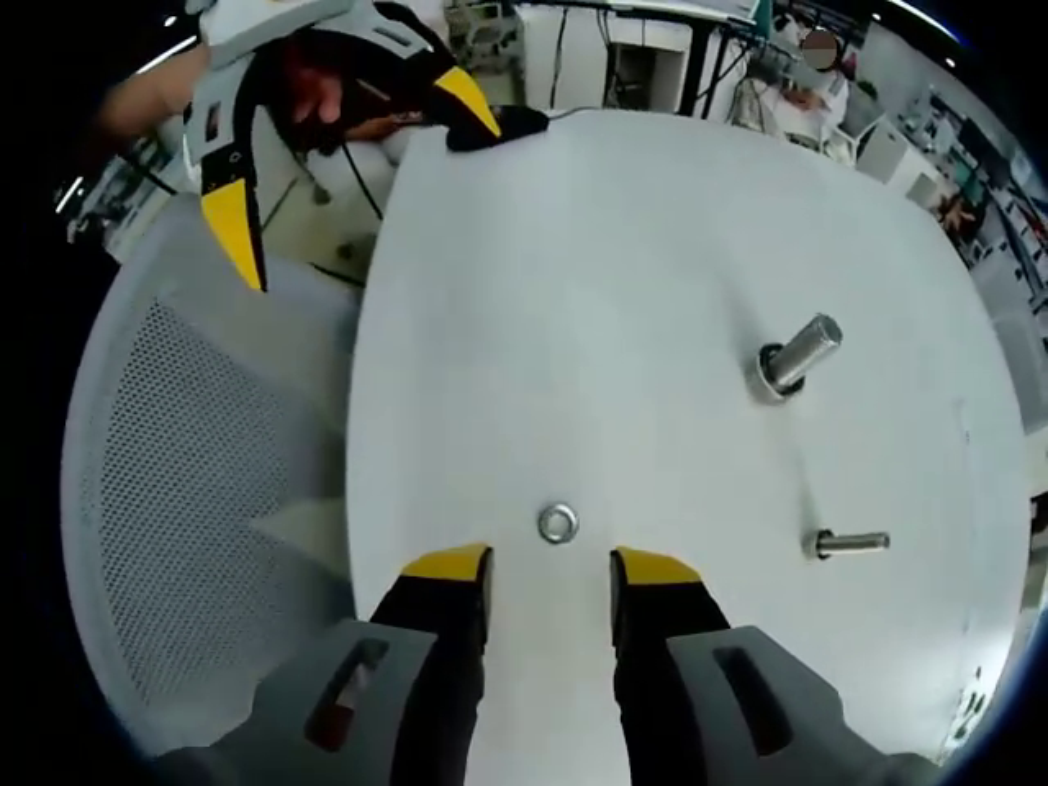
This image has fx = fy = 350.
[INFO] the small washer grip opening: 20mm
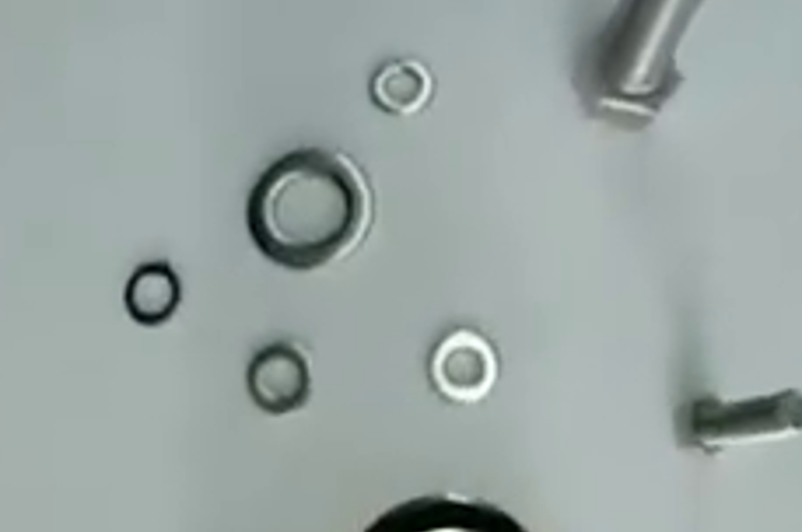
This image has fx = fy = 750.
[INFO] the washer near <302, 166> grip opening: 36mm
